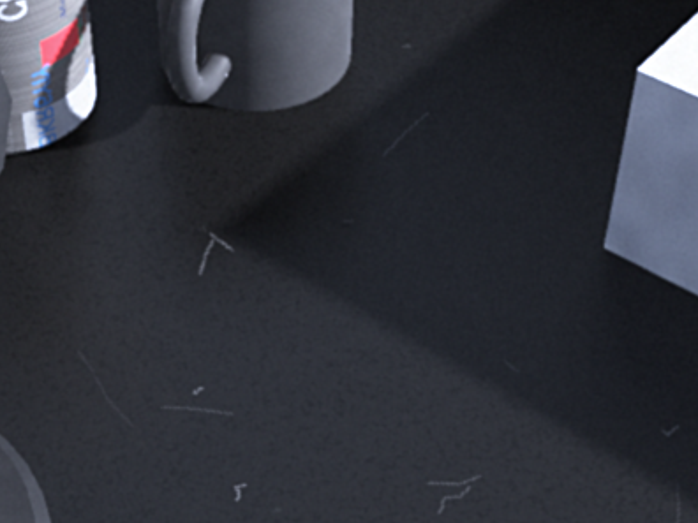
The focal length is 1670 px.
[request] Tell me the distance between point (x=684, y=173) and point (x=568, y=483). [cm] Tell me briefly.
[reply] approx 10.6 centimeters
[request] Camera distance of point (x=684, y=173) (cm)? Tell me briefly.
[reply] Estimated at 52.9 centimeters.
[request] Which is at a greater distance from the camera, point (x=430, y=94) or point (x=482, y=358)? Tell me briefly.
[reply] Point (x=430, y=94) is the farther one.
[request] From this vantage point, how far off is point (x=148, y=213) (cm)? Tell me briefly.
[reply] Around 57.3 centimeters.
[request] Determine the distance from point (x=482, y=358) to point (x=430, y=94). [cm] Tell me briefly.
[reply] Roughly 13.4 centimeters in a straight line.
[request] What is the depth value of point (x=665, y=228) (cm)? Tell me briefly.
[reply] It's about 54.7 centimeters away.
[request] Give me the depth of point (x=568, y=483). [cm] Tell me briefly.
[reply] Approximately 49.6 centimeters.
